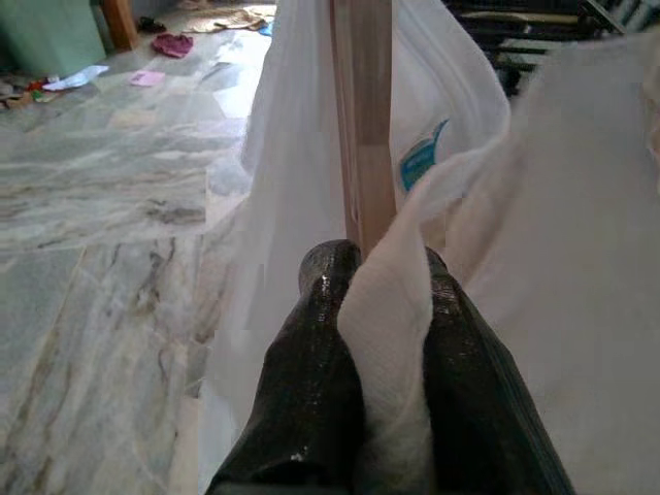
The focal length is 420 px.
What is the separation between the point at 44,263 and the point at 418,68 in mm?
1193

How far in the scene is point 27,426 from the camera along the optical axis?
781mm

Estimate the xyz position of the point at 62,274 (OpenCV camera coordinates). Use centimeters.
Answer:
(-66.4, 7.9, 102.5)

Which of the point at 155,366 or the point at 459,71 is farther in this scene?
the point at 155,366

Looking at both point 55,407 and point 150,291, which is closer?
point 55,407

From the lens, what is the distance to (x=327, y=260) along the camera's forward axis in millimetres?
80

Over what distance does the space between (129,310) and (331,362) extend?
3.353ft

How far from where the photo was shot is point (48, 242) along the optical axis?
3.613 feet

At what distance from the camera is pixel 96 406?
807 mm

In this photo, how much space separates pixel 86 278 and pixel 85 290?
3.7cm

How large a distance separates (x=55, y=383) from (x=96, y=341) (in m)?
0.105

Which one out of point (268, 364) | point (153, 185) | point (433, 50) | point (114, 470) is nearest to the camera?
point (268, 364)

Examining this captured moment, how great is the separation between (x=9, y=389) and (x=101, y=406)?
0.646 ft

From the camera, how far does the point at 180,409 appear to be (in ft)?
2.648

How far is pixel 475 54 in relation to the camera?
134 mm

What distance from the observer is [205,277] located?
102.7 cm

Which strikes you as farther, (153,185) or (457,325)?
(153,185)

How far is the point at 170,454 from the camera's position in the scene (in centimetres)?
75.3

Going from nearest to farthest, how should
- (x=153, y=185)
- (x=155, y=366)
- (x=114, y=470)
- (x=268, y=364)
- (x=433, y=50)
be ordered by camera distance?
(x=268, y=364) → (x=433, y=50) → (x=114, y=470) → (x=155, y=366) → (x=153, y=185)

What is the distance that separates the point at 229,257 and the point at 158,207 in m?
0.305

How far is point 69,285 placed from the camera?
1.003 meters

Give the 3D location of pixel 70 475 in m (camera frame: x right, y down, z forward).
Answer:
(-0.455, 0.408, 0.725)

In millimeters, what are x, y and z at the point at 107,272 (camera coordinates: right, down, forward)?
(-555, 74, 1032)
